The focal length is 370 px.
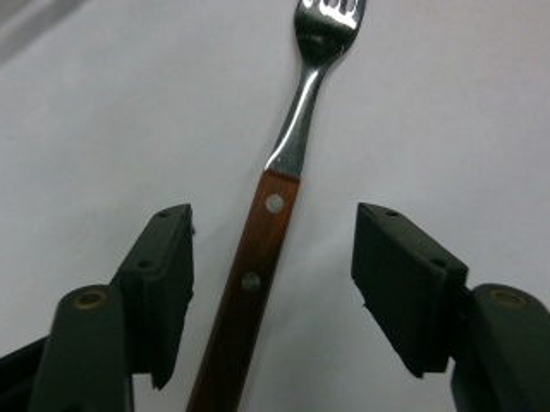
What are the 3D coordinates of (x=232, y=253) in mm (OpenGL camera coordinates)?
(-15, -16, -129)

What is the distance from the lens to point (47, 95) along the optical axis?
127mm

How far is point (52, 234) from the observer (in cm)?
12.3

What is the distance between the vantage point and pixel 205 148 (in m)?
0.130

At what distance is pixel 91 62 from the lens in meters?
0.129

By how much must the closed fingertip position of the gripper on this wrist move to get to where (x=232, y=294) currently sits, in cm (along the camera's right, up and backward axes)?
(-1.5, -2.2, -0.8)

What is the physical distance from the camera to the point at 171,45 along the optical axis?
132 mm

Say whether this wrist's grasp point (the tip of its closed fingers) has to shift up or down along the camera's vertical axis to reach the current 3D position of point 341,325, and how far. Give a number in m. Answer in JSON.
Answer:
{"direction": "down", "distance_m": 0.035}

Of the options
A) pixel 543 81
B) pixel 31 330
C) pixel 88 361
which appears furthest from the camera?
pixel 543 81

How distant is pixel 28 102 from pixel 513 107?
0.574ft

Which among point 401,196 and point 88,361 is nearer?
point 88,361

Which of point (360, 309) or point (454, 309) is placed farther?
point (360, 309)

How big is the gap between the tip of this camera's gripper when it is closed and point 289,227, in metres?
0.019

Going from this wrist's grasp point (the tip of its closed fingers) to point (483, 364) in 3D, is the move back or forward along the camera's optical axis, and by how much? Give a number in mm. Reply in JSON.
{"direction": "back", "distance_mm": 53}

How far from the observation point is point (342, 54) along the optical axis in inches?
5.39

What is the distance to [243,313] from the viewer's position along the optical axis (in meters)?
0.121

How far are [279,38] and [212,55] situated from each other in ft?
0.083

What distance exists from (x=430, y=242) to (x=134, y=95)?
0.107m

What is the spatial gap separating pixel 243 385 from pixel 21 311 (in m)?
0.080

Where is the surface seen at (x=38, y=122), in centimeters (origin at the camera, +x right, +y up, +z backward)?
(-8.5, 3.0, -12.6)

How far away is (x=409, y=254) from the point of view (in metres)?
0.075

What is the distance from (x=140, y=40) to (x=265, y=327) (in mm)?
112

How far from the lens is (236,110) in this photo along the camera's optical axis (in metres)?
0.132

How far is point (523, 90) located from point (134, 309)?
151 mm

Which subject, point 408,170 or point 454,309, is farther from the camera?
point 408,170

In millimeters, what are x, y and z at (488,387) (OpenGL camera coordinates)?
(33, -28, -60)

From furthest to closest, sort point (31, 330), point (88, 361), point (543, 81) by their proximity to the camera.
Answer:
1. point (543, 81)
2. point (31, 330)
3. point (88, 361)
